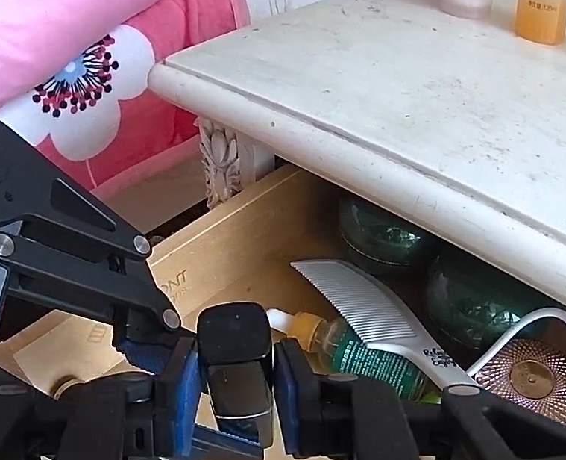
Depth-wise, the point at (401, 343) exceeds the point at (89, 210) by 99 millimetres.
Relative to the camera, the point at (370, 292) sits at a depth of 321 millimetres.
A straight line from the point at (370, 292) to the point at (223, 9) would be 591 millimetres long.
